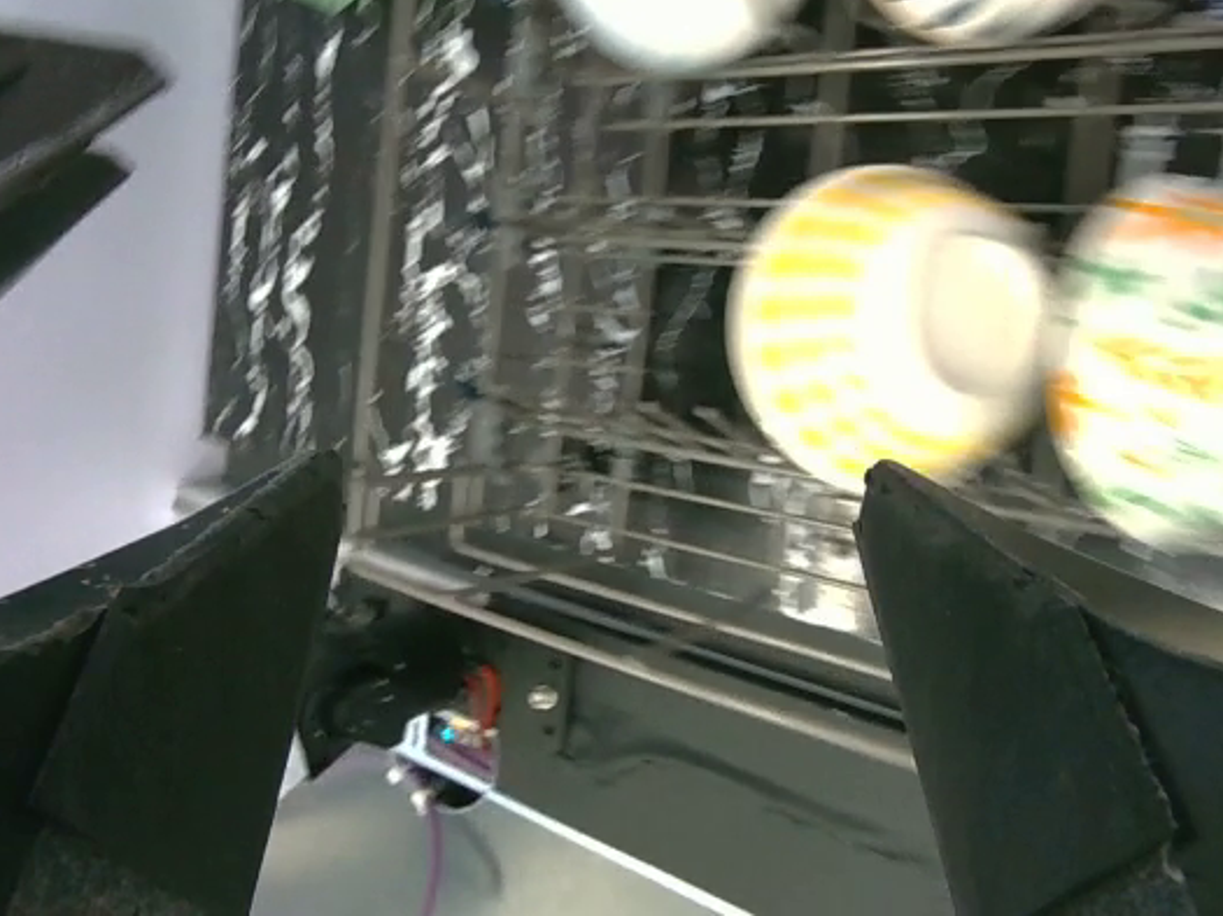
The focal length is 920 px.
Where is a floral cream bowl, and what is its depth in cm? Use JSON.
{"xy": [1203, 371], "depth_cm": 24.5}
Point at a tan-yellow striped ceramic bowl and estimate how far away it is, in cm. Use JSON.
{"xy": [886, 322], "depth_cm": 28.5}
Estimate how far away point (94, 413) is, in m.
0.683
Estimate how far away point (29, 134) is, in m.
0.242
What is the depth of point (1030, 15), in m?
0.318
